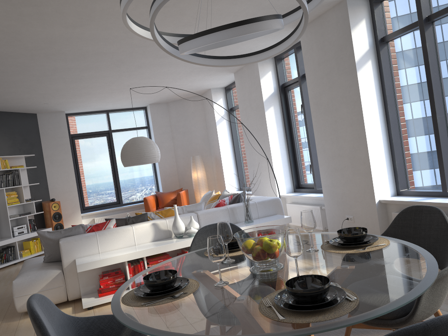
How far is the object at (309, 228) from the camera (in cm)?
210.4
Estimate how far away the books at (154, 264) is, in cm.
447.4
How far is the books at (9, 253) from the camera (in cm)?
731.2
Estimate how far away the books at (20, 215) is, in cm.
775.2
